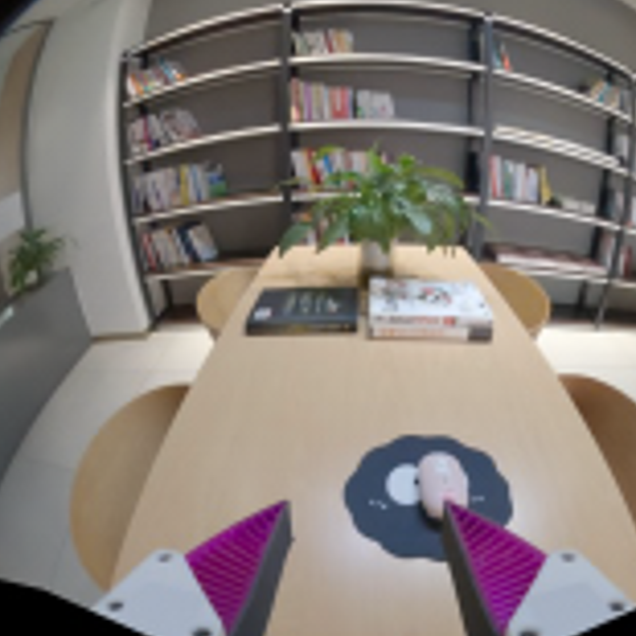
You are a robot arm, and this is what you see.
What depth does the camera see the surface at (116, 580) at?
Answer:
29.9 cm
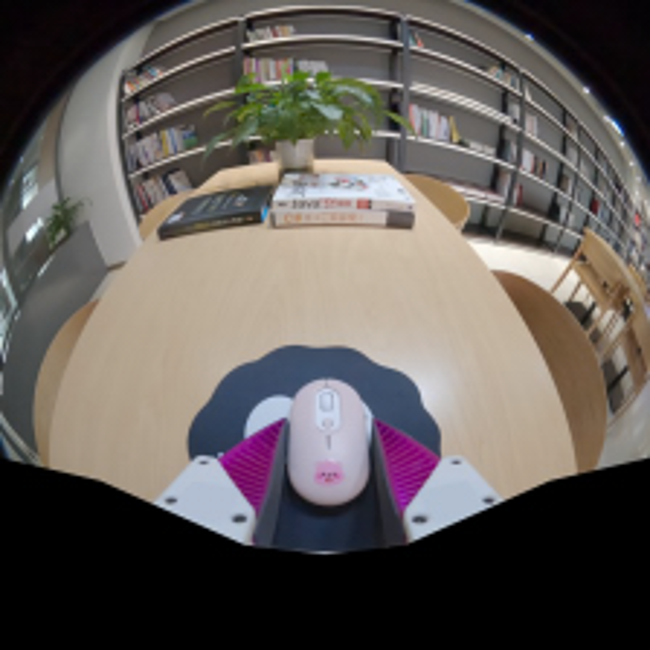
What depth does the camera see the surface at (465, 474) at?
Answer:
8.1 cm
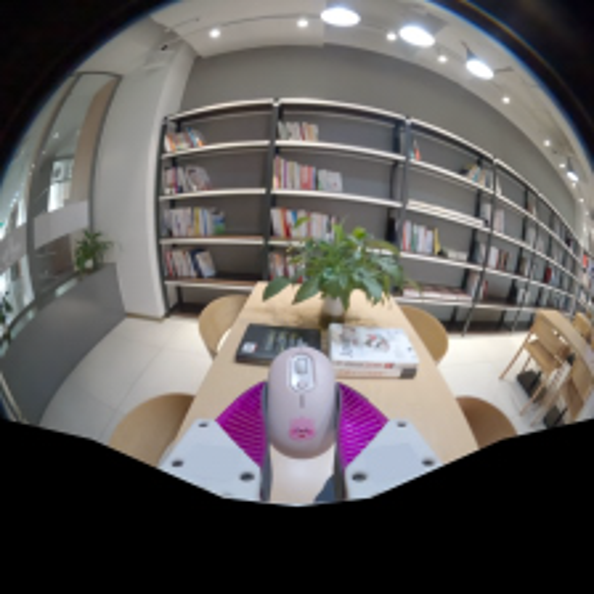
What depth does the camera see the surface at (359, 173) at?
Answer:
188.9 cm
